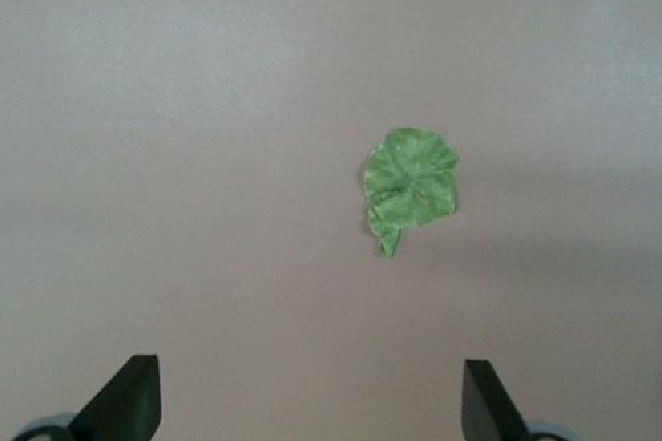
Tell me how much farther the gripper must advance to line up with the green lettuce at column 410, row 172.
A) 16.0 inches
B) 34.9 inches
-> A
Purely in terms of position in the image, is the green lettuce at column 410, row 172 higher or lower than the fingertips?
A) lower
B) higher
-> B
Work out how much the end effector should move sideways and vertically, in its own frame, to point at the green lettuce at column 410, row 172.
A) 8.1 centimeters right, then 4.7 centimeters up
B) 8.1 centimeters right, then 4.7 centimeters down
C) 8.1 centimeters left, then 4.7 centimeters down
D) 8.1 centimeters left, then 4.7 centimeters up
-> A
